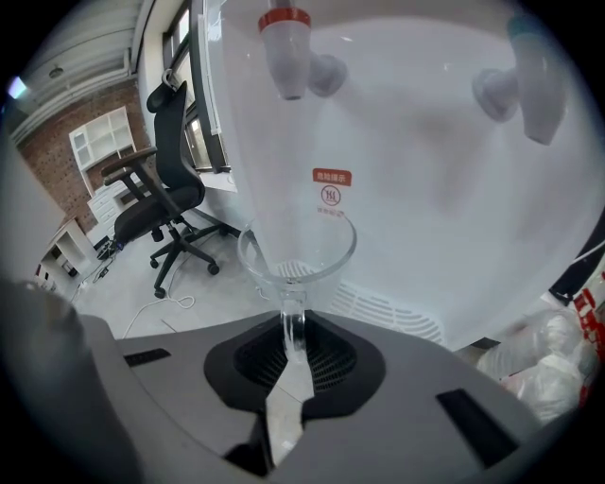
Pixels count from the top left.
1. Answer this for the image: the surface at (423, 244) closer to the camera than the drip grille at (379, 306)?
Yes.
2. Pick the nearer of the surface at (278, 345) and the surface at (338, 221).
The surface at (278, 345).
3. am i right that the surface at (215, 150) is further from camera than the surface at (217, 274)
Yes.
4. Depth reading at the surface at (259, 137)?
10.4 cm.
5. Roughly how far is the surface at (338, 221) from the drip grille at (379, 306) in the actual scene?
11.5 cm.
